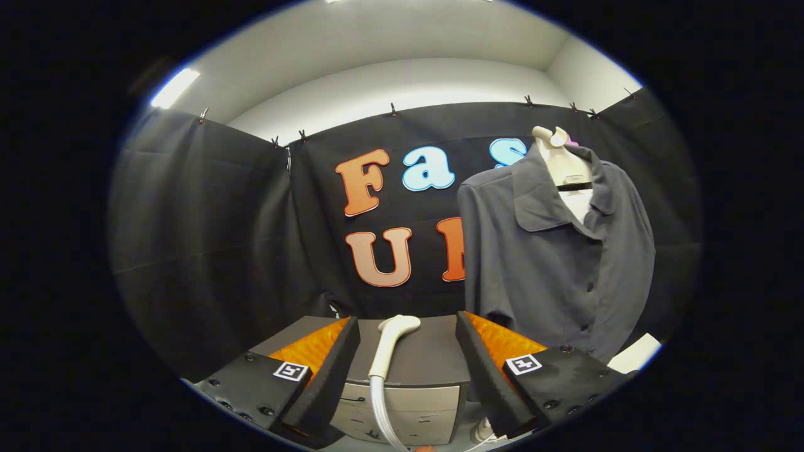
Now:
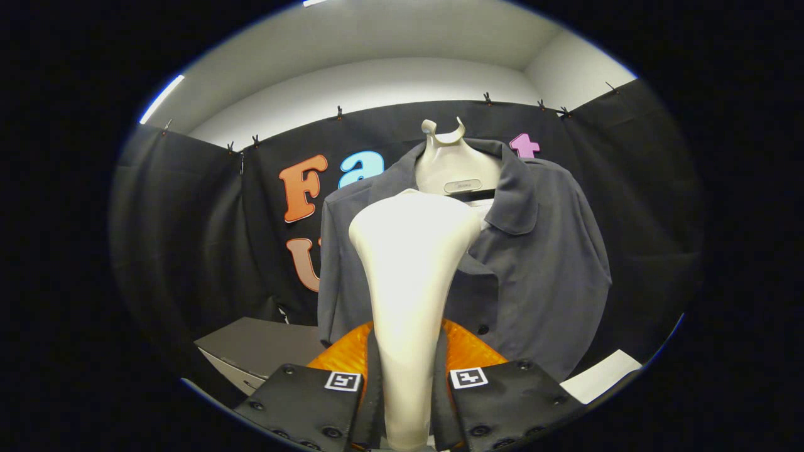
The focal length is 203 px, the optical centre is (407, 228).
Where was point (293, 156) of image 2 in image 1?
[350, 150]
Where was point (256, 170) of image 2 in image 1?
[306, 165]
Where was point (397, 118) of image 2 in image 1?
[451, 117]
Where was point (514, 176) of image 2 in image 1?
[602, 174]
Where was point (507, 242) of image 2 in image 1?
[602, 219]
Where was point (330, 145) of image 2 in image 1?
[389, 140]
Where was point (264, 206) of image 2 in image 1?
[317, 201]
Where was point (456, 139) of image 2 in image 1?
[561, 144]
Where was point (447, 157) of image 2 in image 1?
[556, 157]
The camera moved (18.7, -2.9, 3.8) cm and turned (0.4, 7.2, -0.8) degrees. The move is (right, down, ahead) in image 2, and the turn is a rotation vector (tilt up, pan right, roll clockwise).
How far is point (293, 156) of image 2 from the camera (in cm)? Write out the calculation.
Same point in image 1: (350, 150)
Lens distortion: too large to triangulate
Depth by eye ≈ 88.0 cm
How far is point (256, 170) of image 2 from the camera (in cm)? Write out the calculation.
Same point in image 1: (306, 165)
Lens distortion: too large to triangulate
Depth by eye ≈ 86.6 cm
